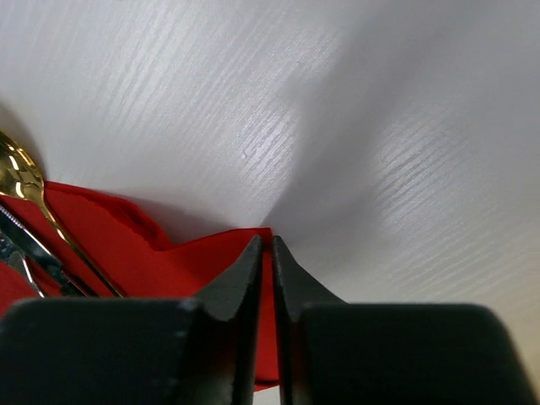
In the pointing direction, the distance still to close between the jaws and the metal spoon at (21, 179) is 0.031 meters.
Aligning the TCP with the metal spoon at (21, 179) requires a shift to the left.
